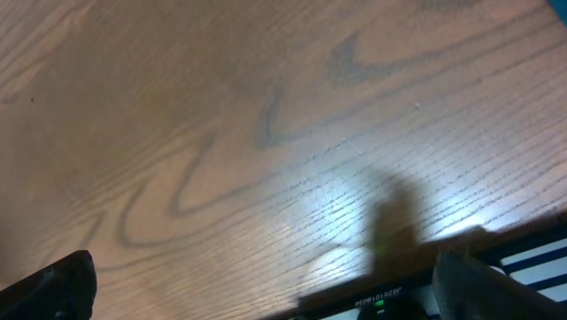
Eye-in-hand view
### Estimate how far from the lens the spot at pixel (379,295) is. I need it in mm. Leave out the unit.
317

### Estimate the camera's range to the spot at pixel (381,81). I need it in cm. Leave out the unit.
28.0

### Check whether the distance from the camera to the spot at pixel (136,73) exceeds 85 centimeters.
no

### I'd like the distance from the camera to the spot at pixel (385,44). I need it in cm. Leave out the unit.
27.1

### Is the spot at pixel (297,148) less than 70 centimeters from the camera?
yes

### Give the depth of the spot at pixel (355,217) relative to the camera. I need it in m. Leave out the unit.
0.321

